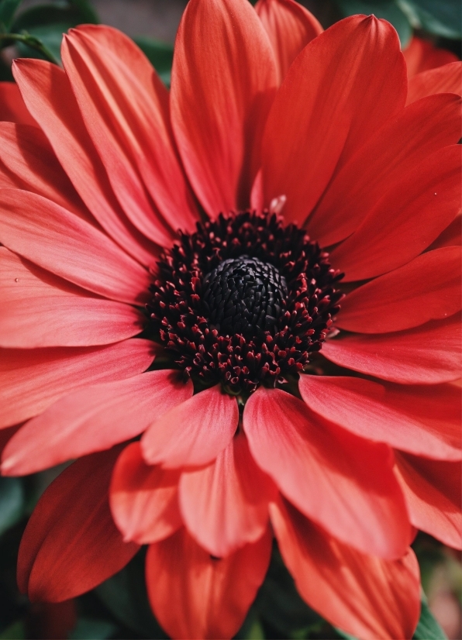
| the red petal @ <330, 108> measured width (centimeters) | 1.3 |
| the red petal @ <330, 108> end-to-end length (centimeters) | 2.7 |
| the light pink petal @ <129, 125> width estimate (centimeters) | 1.1 |
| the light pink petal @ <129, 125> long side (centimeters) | 2.9 |
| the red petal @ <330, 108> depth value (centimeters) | 12.5 |
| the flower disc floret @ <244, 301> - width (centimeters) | 2.6 |
